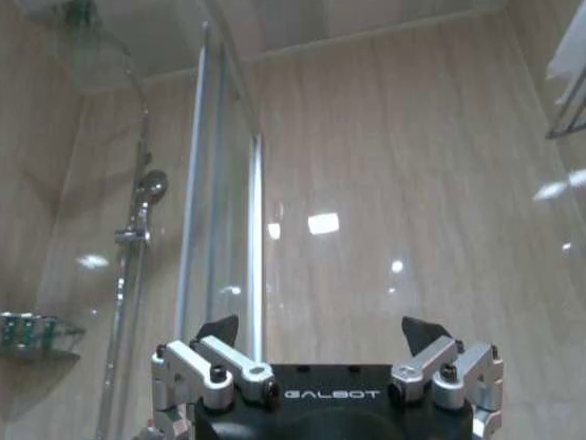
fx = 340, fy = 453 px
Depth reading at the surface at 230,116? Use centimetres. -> 112.3 cm
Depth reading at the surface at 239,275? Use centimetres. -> 108.9 cm
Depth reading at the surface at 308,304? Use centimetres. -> 115.8 cm
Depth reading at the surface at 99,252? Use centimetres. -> 134.2 cm
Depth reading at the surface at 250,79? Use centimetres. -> 151.8 cm
